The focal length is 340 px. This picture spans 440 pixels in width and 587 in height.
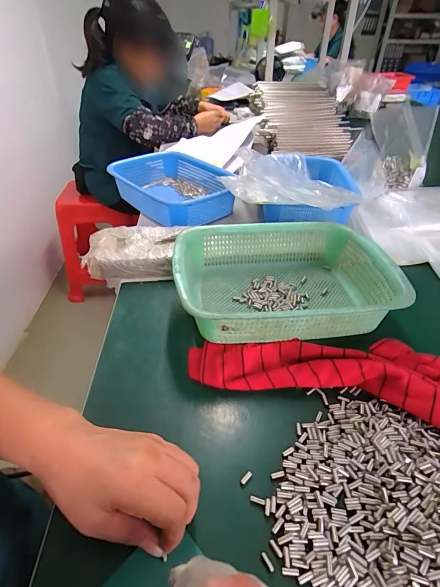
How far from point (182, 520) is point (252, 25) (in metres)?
1.820

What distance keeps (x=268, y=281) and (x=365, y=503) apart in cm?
32.8

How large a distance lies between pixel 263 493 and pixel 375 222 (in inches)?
23.57

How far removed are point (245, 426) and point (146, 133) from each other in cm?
103.0

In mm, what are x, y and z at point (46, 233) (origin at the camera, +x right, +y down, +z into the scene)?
(-868, -301, 1678)

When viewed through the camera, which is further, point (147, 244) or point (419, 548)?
point (147, 244)

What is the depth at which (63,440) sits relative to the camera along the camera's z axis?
0.908 feet

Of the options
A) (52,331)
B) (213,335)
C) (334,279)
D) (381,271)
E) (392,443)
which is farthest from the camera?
(52,331)

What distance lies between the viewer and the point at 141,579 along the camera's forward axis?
261mm

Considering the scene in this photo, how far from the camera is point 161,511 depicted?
24.8cm

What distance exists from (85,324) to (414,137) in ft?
4.675

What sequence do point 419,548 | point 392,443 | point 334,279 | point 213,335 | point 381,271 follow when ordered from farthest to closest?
point 334,279 → point 381,271 → point 213,335 → point 392,443 → point 419,548

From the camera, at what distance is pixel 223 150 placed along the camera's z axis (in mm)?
1150

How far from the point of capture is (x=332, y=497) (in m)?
0.304

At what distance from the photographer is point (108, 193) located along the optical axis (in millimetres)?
1334

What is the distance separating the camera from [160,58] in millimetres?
1009

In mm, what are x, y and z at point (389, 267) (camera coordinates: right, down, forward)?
(231, -36, 459)

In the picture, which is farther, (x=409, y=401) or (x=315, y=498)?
(x=409, y=401)

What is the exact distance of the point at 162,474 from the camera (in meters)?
0.267

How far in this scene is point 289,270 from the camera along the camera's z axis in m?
0.571

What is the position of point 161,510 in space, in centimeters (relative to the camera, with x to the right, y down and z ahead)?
(-4.3, 16.0, 24.8)

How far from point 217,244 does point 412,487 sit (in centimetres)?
39.4

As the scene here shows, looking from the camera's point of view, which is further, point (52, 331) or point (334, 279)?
point (52, 331)
